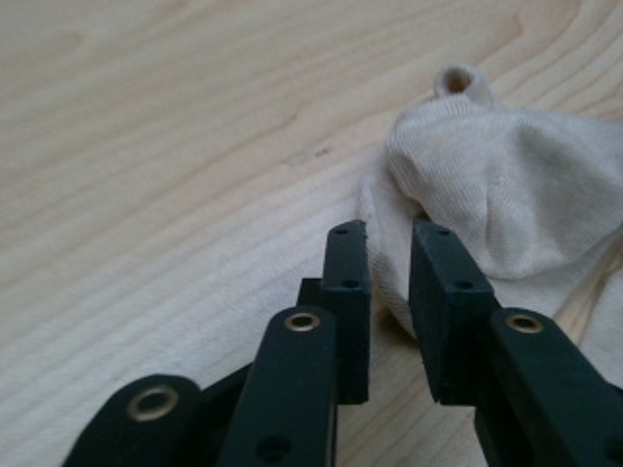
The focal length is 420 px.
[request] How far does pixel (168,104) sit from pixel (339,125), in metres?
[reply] My estimate is 0.07 metres.
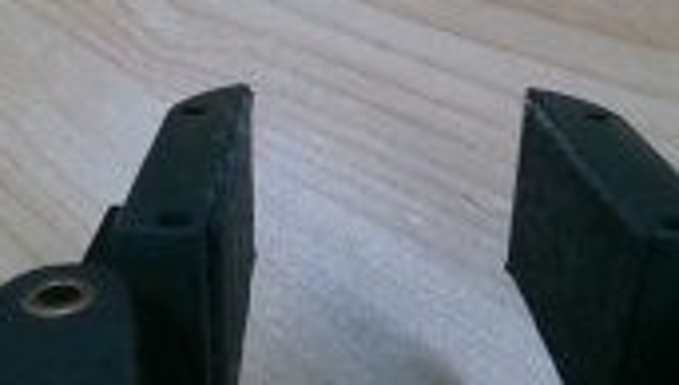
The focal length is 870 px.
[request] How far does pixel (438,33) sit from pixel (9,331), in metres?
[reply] My estimate is 0.11 metres.
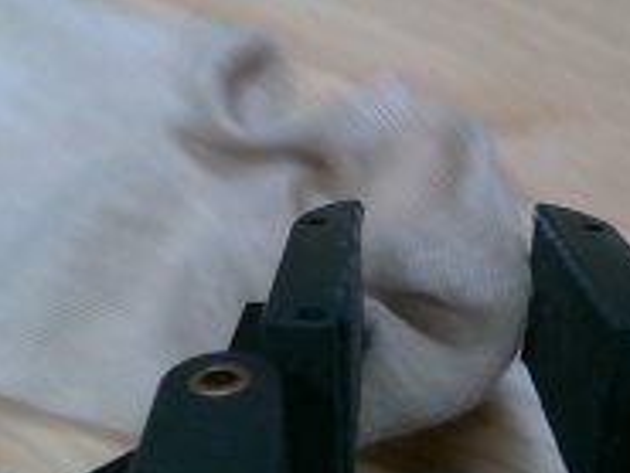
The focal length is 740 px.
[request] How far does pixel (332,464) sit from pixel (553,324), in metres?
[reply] My estimate is 0.03 metres.
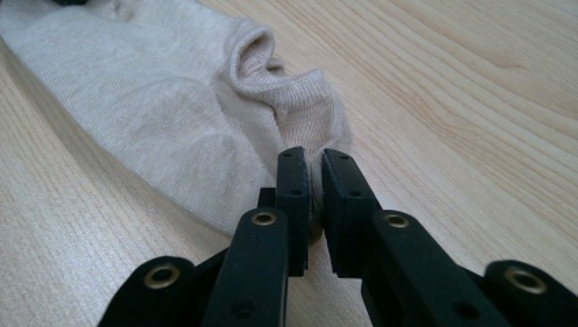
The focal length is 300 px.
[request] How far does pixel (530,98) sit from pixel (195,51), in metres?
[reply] My estimate is 0.17 metres.
